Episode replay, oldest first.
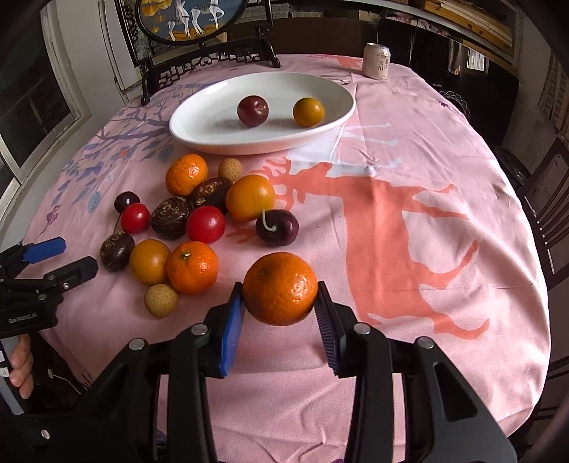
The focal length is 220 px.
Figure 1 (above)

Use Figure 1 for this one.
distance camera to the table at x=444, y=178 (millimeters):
192
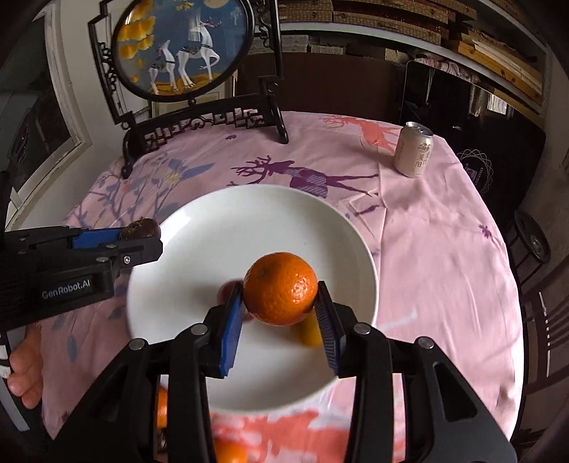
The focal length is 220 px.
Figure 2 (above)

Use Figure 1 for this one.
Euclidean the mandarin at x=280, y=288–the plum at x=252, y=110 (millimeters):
227
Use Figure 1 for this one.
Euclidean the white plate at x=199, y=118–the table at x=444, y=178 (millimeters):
344
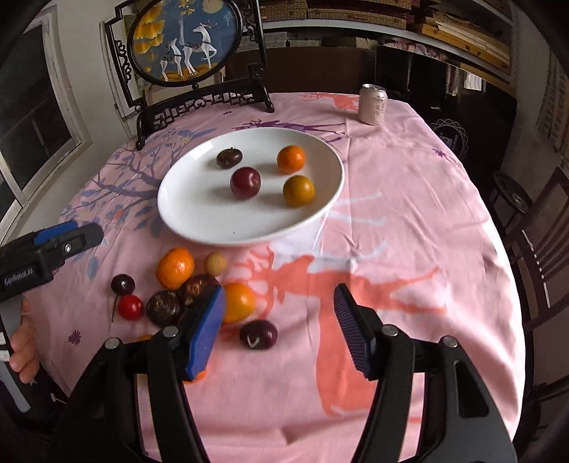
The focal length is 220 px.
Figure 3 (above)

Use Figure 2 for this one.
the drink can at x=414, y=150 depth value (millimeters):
298
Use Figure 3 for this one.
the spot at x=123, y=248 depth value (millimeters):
254
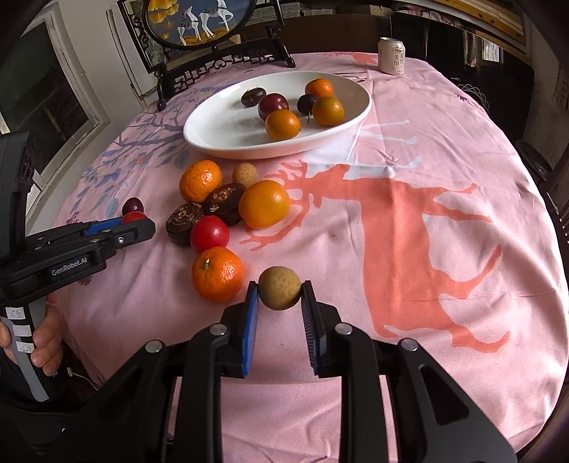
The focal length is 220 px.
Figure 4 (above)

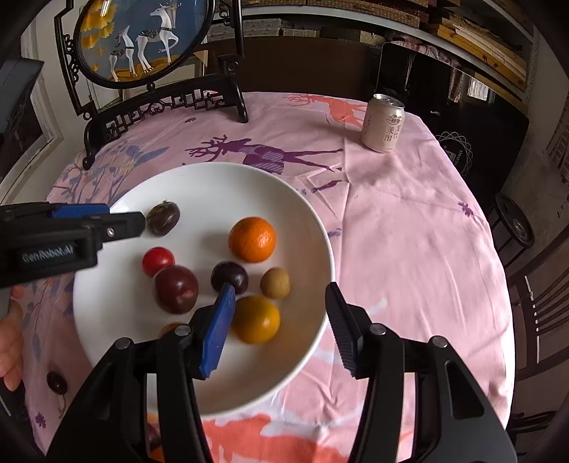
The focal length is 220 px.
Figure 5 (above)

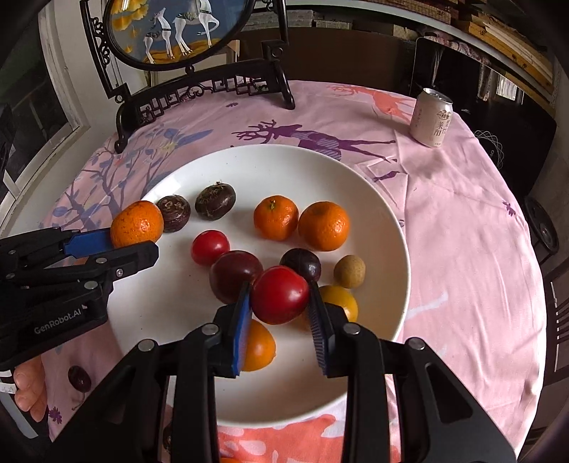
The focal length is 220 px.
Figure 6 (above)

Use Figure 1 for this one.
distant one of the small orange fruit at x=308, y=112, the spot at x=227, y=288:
small orange fruit at x=308, y=112
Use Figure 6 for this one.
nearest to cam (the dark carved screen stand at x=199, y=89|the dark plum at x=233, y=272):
dark plum
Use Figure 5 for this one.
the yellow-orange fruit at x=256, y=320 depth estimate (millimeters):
137
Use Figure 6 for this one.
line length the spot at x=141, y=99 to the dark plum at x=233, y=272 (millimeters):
464
